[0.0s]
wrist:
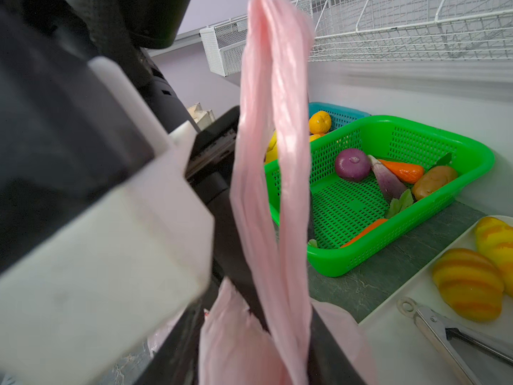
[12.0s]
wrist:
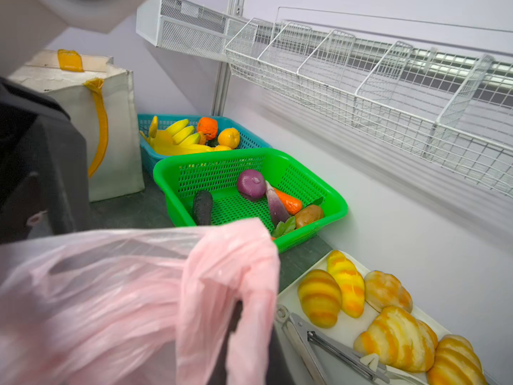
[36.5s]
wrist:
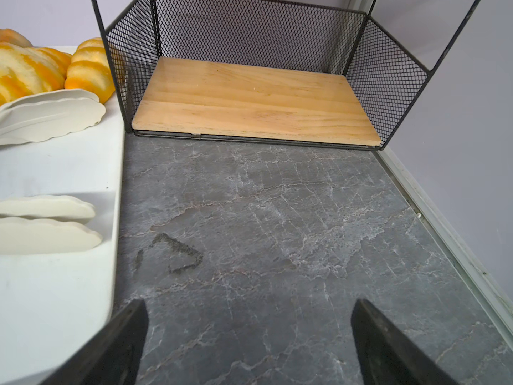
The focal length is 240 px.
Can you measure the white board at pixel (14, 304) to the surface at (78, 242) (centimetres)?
4.4 centimeters.
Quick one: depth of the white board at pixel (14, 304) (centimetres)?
14.6 centimeters.
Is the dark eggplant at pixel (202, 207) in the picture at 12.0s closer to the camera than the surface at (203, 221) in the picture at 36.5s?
No.
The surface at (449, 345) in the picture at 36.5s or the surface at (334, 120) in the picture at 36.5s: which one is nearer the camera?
The surface at (449, 345) in the picture at 36.5s.
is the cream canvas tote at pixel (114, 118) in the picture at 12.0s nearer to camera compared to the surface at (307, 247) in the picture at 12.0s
Yes.
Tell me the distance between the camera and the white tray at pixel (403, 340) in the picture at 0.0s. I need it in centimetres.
31.0 centimeters.
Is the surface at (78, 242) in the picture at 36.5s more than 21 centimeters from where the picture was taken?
No.
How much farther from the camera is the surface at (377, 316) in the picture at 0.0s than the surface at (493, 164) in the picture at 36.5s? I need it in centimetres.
12.0 centimeters.
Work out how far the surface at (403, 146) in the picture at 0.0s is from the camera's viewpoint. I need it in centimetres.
53.6 centimeters.
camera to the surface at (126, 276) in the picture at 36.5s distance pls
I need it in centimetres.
16.9 centimeters.
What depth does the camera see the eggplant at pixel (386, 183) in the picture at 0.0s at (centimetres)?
48.2 centimeters.
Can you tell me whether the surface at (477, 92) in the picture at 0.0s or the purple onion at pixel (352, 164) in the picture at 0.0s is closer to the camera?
The surface at (477, 92) in the picture at 0.0s.
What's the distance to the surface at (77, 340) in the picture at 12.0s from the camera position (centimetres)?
7.4 centimeters.
